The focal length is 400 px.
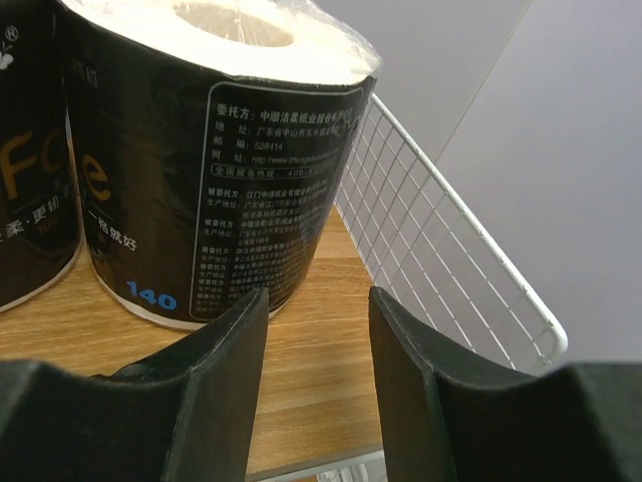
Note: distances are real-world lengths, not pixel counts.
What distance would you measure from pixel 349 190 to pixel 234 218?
148 millimetres

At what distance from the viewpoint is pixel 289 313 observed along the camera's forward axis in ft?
0.581

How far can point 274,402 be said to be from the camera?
0.476 feet

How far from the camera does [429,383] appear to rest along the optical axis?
0.067 m

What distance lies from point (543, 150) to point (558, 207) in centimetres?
4.6

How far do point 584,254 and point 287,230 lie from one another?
0.758 ft

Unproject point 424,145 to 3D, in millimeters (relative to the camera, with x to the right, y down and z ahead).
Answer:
(100, -97, 380)

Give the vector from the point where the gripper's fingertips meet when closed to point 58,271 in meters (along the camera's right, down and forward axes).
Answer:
(-0.101, -0.009, 0.003)

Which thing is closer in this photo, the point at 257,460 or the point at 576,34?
the point at 257,460

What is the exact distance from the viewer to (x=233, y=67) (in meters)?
0.090

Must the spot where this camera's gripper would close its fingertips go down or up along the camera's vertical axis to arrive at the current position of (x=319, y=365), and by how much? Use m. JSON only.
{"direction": "down", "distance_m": 0.030}

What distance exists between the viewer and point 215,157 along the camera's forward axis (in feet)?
0.336

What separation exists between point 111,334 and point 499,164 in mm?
310

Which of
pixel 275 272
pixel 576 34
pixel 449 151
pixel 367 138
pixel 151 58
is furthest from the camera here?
pixel 449 151

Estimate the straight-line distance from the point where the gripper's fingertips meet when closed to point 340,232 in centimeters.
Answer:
8.5

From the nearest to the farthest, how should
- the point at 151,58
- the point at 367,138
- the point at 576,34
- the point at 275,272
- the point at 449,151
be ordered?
the point at 151,58, the point at 275,272, the point at 367,138, the point at 576,34, the point at 449,151

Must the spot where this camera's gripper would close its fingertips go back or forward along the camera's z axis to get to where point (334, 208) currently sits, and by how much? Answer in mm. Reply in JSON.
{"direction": "forward", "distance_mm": 95}

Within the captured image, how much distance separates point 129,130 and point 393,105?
280 mm

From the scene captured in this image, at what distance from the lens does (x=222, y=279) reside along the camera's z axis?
13.5 cm

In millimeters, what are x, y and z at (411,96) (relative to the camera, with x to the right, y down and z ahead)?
(78, -128, 338)

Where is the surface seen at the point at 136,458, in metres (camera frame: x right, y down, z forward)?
(-0.024, 0.028, 0.052)

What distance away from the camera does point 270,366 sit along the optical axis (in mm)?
155

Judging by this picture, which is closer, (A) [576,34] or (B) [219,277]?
(B) [219,277]

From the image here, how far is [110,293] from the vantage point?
6.00 inches

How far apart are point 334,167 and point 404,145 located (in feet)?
0.307

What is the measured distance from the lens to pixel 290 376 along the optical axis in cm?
15.5
